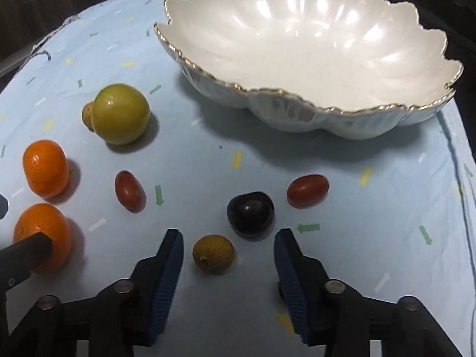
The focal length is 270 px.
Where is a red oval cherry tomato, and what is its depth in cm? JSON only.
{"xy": [307, 190], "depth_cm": 16.4}
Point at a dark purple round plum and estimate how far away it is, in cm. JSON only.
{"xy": [250, 215], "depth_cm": 15.0}
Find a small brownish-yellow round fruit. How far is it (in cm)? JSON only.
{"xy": [212, 254], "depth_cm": 13.9}
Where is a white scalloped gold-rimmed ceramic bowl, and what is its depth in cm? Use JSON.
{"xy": [312, 120], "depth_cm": 14.6}
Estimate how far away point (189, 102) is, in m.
0.229
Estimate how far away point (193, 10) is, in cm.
24.8
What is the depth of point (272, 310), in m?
0.134
